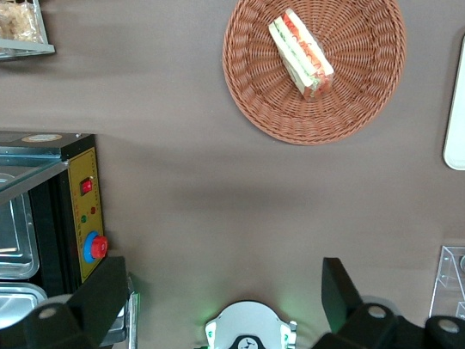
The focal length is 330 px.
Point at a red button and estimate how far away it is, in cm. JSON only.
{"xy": [100, 247], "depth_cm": 63.8}
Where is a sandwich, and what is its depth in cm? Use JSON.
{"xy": [302, 52], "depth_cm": 49.2}
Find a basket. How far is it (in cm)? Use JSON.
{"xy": [360, 92], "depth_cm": 57.9}
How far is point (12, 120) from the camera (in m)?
0.628
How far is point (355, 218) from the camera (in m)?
0.670
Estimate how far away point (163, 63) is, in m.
0.595
